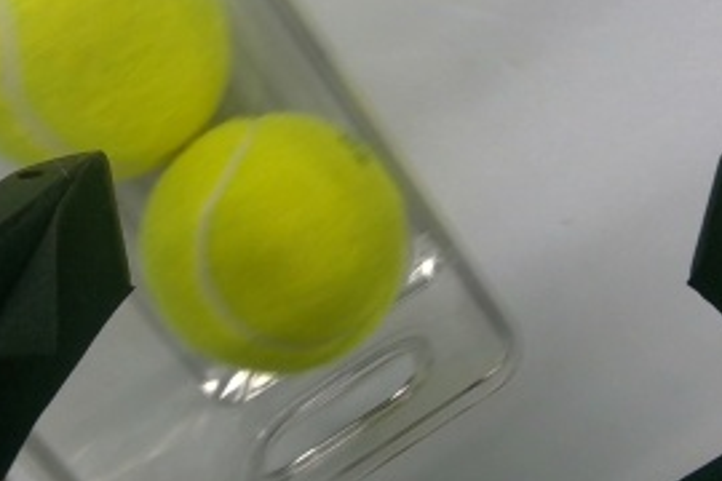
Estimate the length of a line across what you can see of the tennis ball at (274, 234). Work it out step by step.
Physical span ≈ 6.2 cm
Edges: (274, 116), (274, 370)
Span in the image = 370 - 116 = 254 px
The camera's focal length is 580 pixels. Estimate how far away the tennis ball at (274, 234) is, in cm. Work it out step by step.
Distance = focal length * physical span / span in the image = 580 * 6.2 / 254 = 14.2 cm
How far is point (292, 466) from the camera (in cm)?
20.1
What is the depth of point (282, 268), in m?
0.132
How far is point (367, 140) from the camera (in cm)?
18.4
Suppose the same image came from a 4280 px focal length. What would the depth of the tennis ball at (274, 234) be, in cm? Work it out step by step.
Distance = focal length * physical span / span in the image = 4280 * 6.2 / 254 = 104.5 cm
